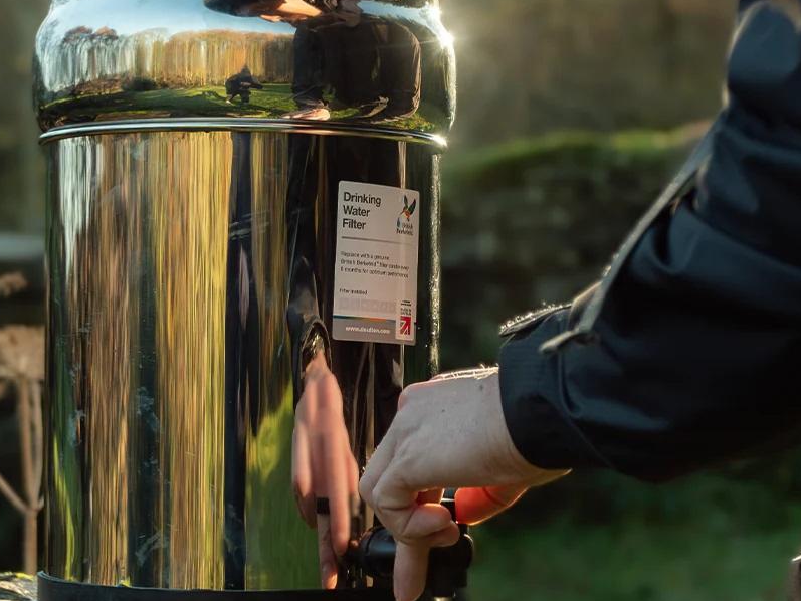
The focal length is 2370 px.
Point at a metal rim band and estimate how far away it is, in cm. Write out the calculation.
Pixel: (237, 126)
Endpoints: (43, 133), (444, 139)
Size in pixels = √((444 - 43)² + (139 - 133)²) = 401 px
Actual size ≈ 23.8 cm
Depth = focal length · actual size / size in pixels = 2370 · 23.8 / 401 = 140.7 cm
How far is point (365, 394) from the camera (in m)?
1.427
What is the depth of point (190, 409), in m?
1.398
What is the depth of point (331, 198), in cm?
140.8
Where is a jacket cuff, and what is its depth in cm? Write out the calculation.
Pixel: (541, 397)
Endpoints: (525, 325), (555, 468)
Size in pixels = √((555 - 525)² + (468 - 325)²) = 146 px
Actual size ≈ 7.3 cm
Depth = focal length · actual size / size in pixels = 2370 · 7.3 / 146 = 118.5 cm
